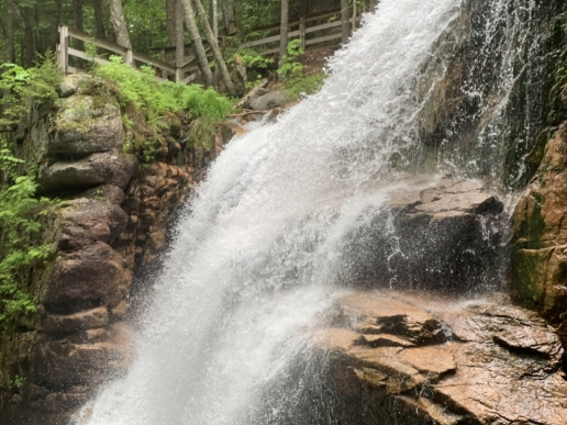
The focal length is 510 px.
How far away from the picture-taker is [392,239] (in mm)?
6572

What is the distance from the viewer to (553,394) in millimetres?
4510

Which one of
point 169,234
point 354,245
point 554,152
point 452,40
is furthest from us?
point 169,234

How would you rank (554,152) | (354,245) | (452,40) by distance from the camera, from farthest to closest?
1. (452,40)
2. (354,245)
3. (554,152)

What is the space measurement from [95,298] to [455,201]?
18.1 feet

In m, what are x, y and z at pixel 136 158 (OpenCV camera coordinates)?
(-2.77, -1.02, 9.33)

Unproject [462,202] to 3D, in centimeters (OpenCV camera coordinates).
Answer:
(212, -12, 651)

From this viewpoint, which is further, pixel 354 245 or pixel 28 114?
pixel 28 114

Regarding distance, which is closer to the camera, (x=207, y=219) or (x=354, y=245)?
(x=354, y=245)

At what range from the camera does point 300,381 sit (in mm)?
5491

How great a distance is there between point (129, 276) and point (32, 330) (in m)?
1.82

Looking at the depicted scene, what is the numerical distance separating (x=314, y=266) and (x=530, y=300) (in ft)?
8.35

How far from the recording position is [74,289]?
7699mm

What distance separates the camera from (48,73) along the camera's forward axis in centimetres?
919

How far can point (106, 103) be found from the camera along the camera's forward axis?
356 inches

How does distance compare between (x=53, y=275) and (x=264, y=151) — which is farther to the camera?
(x=264, y=151)

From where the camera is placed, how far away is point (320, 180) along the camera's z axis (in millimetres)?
8848

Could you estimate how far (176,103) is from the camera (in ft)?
36.6

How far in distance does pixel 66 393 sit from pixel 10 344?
142cm

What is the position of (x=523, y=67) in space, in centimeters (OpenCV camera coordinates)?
(294, -181, 682)

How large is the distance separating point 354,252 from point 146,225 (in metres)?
4.51

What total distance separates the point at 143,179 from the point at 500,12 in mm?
6431

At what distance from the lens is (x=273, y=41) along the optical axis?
16277mm
